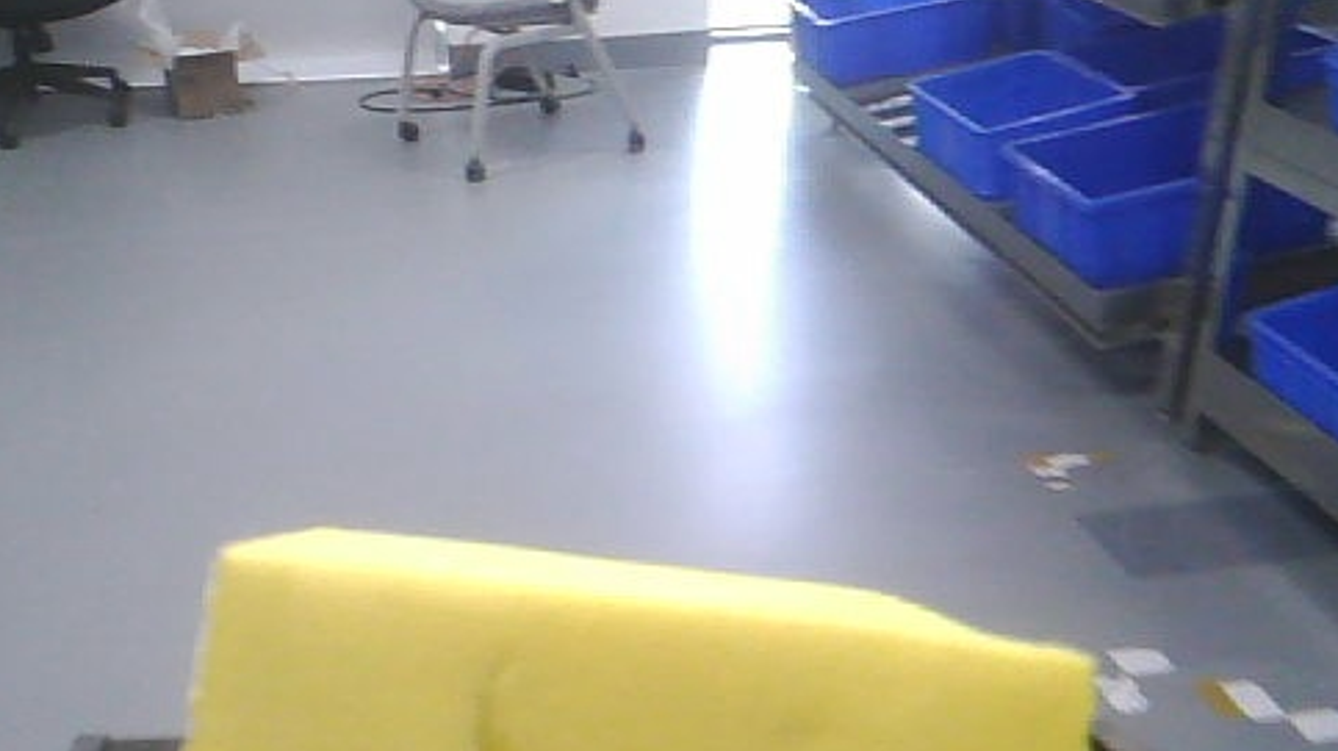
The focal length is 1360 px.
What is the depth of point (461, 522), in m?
2.125
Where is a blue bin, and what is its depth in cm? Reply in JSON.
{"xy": [1001, 92], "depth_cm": 293.6}
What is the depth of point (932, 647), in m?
0.085
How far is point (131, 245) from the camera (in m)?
3.245
